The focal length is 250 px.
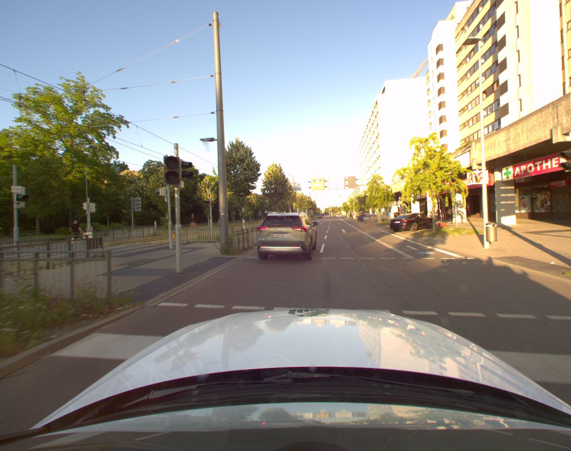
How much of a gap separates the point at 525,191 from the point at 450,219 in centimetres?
869

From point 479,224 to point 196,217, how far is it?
54.2 metres

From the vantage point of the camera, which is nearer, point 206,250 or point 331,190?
point 206,250

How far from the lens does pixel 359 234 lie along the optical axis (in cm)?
1979

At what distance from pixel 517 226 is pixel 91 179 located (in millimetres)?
45850

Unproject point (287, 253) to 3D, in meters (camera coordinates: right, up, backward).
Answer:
(0.08, -0.81, -7.62)

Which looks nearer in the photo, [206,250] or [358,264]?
[358,264]

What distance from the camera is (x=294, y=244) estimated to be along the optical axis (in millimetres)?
7599

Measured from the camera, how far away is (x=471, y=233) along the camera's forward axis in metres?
15.2

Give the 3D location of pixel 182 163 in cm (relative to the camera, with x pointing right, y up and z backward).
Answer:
(-292, 177, -746)

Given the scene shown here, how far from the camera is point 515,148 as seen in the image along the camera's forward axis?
1410 centimetres

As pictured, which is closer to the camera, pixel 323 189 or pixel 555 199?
pixel 555 199

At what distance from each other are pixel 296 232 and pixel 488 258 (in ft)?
22.6

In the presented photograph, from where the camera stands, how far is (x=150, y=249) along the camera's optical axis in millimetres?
14177

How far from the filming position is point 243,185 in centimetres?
1733

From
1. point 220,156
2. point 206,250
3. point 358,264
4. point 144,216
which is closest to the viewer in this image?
point 358,264

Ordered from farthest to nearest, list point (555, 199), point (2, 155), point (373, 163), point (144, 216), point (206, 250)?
point (373, 163), point (144, 216), point (2, 155), point (555, 199), point (206, 250)

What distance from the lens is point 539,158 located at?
1420cm

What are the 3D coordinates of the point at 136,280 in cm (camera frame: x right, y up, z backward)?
(-376, -138, -685)

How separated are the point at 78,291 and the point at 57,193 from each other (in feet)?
108

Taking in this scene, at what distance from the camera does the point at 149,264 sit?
915 cm

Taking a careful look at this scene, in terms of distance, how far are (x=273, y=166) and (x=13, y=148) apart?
3003 cm

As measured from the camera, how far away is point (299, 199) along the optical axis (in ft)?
187
